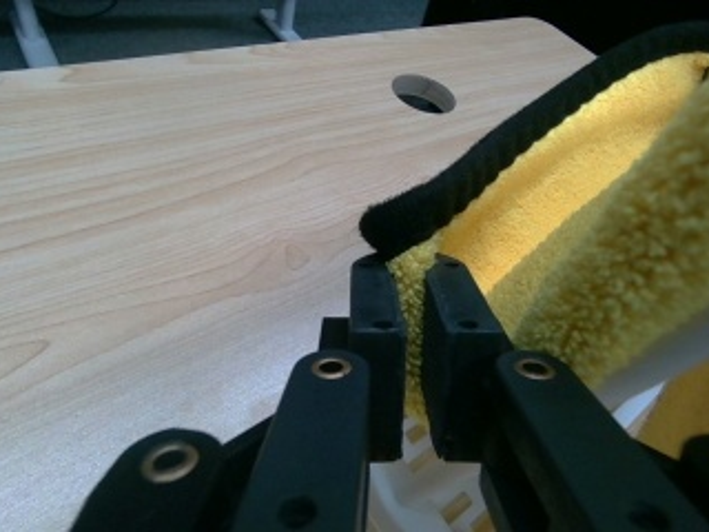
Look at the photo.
**Is the surface at (176, 41) less than 100 centimeters away from where the picture was taken?**
no

**Based on this photo, what's the distance between the surface at (335, 342) and the surface at (291, 49)?**
31.6 centimeters

**How far into the scene is the surface at (333, 282), counting from the camera?**
22.5 centimeters

